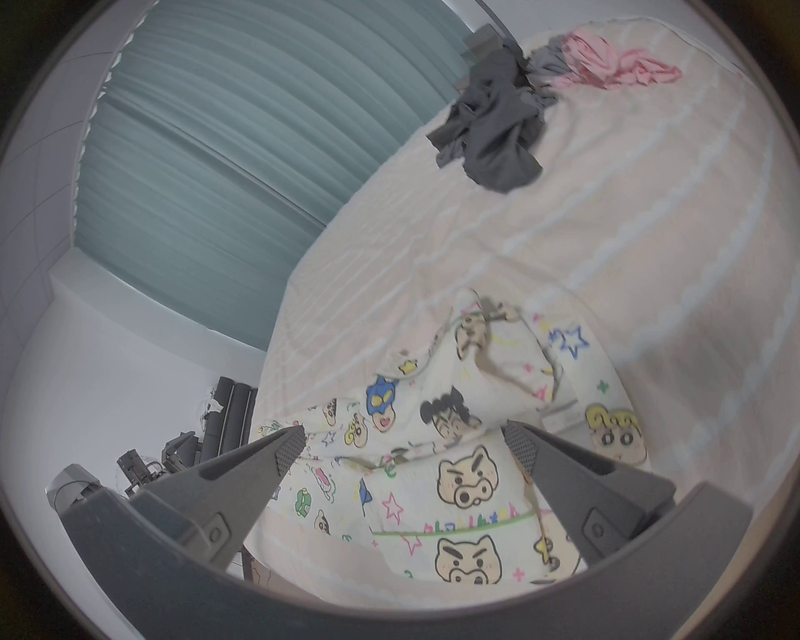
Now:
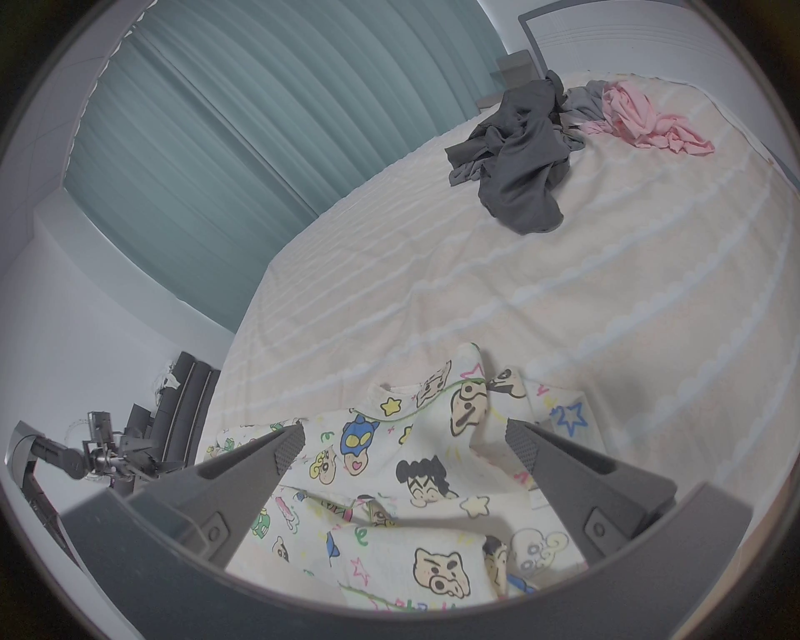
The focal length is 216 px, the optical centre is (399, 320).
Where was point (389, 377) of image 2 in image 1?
[404, 343]
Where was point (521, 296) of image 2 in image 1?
[510, 245]
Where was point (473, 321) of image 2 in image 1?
[470, 278]
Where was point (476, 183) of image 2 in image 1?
[461, 159]
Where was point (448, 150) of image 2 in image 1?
[429, 136]
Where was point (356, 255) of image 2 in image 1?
[364, 250]
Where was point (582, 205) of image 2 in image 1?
[558, 153]
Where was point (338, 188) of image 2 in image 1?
[339, 196]
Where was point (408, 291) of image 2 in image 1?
[412, 267]
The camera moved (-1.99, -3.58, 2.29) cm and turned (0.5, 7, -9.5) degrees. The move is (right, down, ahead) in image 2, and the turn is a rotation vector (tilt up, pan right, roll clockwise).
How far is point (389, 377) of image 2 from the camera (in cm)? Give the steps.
Match in image 1: (404, 343)
Lens distortion: small
With the camera's turn undone = (404, 343) rotated by (-0.5, -7, 9.5) degrees = (374, 343)
Parallax in y = 343 − 377 = -34 px
Pixels from centre = 343 − 320 = 23 px
Depth = (focal length × move down − pixels from centre × move ahead) ÷ parallax = (216 × (-3.58) − 23 × 2.29) ÷ (-34) = (-773.28 − 52.67) ÷ (-34) = -825.95 ÷ (-34) = 24.3 cm
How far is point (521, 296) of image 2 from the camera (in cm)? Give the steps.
Match in image 1: (510, 245)
Lens distortion: too large to triangulate
Estimated depth ≈ 20.5 cm
